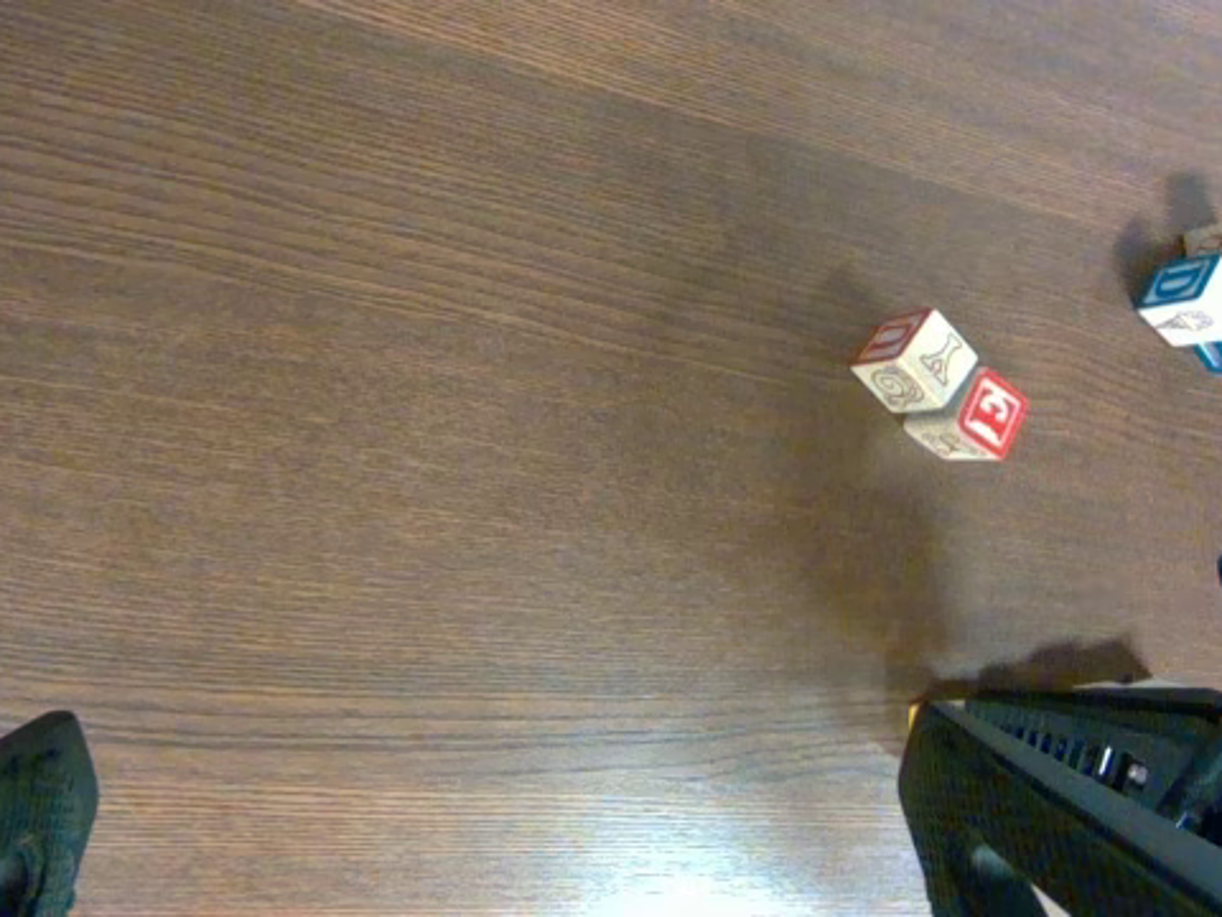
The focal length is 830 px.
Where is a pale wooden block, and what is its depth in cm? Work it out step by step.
Location: (917, 357)
Opposite edges: (879, 398), (951, 326)
Size in pixels = sqrt((951 - 879)**2 + (398 - 326)**2) = 102 px
Actual size ~ 4.0 cm
Distance = focal length * actual size / size in pixels = 830 * 4.0 / 102 = 32.5 cm
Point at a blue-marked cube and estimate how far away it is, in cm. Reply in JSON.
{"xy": [1200, 301], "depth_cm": 38.4}
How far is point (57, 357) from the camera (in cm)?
27.3
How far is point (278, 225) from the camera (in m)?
0.293
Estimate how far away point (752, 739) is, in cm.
34.7
